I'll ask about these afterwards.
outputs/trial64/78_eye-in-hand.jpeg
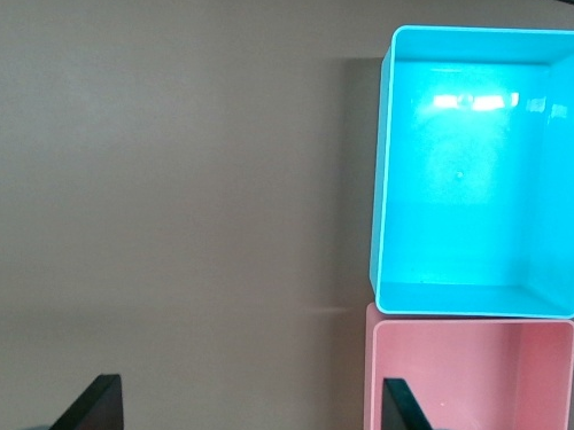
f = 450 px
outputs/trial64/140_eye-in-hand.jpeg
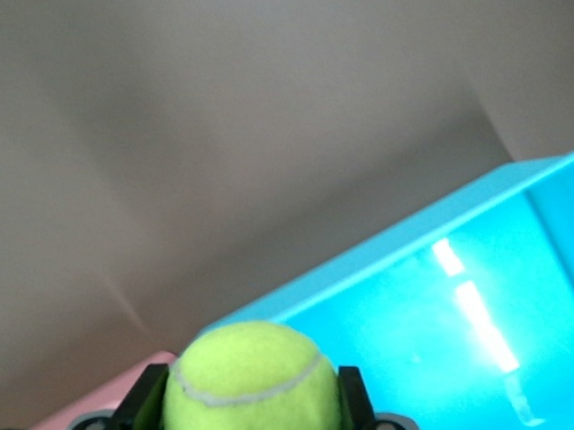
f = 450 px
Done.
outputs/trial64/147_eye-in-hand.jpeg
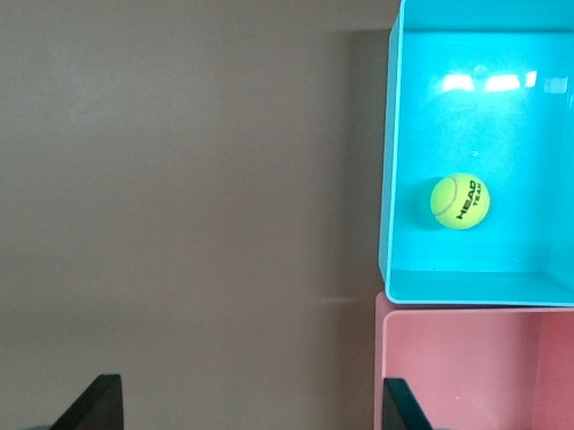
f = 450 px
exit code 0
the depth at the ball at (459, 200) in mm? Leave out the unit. 497
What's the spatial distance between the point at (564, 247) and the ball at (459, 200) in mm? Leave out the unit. 163
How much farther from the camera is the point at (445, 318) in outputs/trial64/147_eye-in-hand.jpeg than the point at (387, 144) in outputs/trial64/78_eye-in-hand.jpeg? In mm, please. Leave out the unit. 90
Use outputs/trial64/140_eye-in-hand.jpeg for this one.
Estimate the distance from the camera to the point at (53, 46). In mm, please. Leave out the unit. 352
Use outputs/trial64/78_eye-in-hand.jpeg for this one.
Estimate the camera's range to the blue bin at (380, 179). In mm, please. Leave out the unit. 535
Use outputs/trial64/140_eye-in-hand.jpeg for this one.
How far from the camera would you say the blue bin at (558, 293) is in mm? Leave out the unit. 371
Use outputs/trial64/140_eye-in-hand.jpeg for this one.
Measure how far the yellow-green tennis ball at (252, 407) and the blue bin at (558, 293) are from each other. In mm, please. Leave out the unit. 341
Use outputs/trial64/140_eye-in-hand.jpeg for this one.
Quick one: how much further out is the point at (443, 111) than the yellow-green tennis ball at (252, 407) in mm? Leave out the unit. 224
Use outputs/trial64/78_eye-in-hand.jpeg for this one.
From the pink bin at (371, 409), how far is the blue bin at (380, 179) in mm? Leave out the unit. 300
